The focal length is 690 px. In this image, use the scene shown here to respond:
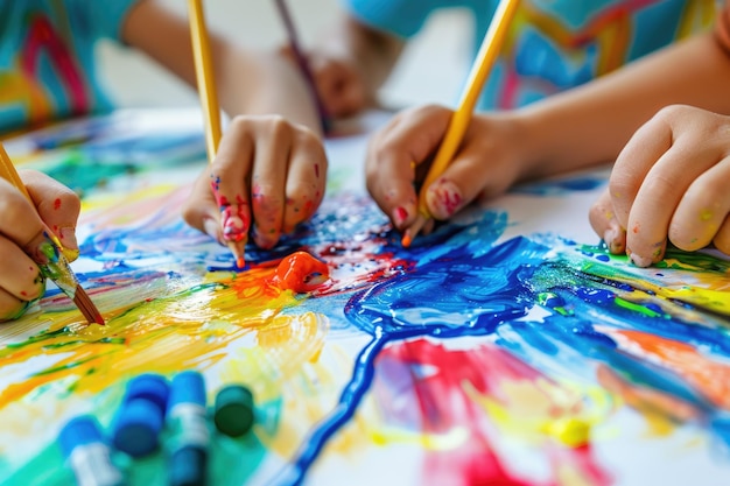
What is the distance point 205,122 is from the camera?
0.61m

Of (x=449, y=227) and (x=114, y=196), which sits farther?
(x=114, y=196)

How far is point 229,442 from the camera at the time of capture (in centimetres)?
30

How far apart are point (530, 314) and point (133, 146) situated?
26.6 inches

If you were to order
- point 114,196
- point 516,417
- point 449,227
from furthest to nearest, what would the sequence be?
point 114,196 → point 449,227 → point 516,417

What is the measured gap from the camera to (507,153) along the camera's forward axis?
0.60m

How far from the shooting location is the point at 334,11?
1592mm

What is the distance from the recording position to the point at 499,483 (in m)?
0.27

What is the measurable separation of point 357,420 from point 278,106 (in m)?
0.52

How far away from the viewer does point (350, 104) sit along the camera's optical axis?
1017mm

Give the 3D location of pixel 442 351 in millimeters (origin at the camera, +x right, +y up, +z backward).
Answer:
(41, -57, -358)

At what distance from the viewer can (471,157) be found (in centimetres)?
57

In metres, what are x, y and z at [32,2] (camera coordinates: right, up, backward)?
(-0.49, 0.36, -1.02)

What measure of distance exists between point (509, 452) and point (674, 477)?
63mm

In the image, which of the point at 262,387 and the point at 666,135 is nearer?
the point at 262,387

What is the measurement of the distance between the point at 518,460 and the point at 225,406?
128 mm

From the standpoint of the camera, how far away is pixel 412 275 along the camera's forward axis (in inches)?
18.2

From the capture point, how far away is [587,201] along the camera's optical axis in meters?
0.58

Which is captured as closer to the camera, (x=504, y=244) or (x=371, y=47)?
(x=504, y=244)

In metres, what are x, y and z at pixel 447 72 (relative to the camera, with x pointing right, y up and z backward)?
(0.20, 0.41, -1.66)

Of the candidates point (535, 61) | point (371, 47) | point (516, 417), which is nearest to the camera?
point (516, 417)

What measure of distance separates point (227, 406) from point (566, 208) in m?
0.36

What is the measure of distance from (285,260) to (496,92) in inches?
22.0
